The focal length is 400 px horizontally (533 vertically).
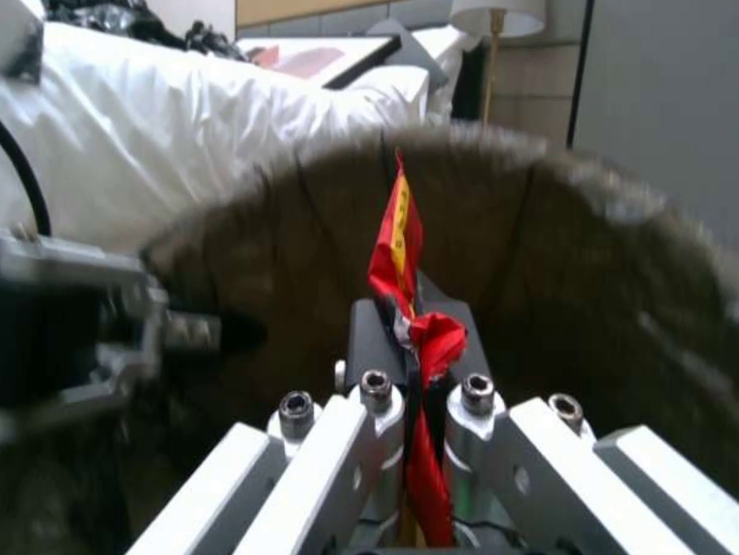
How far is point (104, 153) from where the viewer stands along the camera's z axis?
25.02 inches

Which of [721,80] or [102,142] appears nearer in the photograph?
[102,142]

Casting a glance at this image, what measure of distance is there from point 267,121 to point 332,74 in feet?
1.194

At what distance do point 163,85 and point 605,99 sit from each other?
4.217 feet

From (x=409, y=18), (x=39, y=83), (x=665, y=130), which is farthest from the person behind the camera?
(x=409, y=18)

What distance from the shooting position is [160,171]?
700 mm

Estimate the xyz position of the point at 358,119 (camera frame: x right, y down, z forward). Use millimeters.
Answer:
(-28, -299, 997)

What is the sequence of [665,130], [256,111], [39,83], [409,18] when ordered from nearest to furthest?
[39,83] → [256,111] → [665,130] → [409,18]

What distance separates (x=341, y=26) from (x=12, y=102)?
1.622 m

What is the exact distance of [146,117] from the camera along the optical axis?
67.4cm

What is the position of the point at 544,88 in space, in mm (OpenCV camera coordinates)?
(621, -505, 1404)

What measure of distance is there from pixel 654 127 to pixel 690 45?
17.7 centimetres

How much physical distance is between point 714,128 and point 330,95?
3.530ft

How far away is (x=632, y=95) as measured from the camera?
1.227m

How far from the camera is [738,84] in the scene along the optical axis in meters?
1.064

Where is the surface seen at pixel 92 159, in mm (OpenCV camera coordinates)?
(-442, -142, 624)

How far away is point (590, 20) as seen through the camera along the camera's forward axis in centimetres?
127.5

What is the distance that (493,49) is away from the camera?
134.4cm

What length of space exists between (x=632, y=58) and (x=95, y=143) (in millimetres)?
1423

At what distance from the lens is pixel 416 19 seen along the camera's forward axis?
1.688 m

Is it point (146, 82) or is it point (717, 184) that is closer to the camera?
point (146, 82)

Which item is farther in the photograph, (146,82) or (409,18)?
(409,18)

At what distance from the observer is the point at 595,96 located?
1.297 meters
